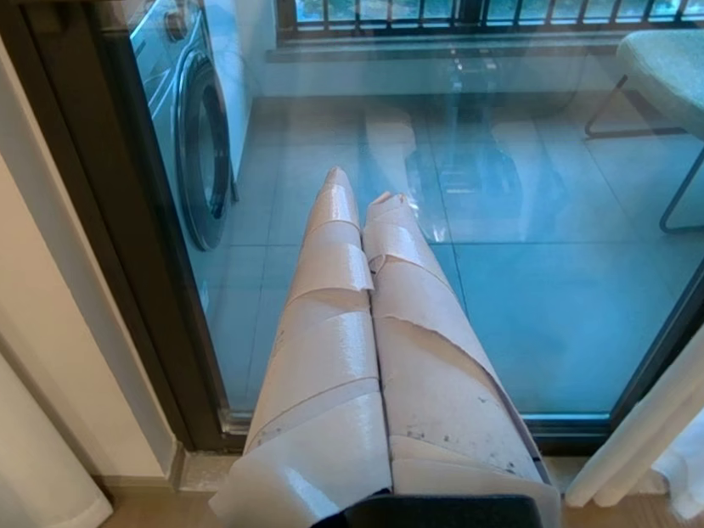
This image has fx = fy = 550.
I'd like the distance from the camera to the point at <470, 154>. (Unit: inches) 29.6
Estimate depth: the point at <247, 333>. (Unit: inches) 40.5
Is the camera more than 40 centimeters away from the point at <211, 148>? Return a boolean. true
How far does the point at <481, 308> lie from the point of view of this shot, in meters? 0.987
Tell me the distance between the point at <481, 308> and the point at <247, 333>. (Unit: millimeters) 427
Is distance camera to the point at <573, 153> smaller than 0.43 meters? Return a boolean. false
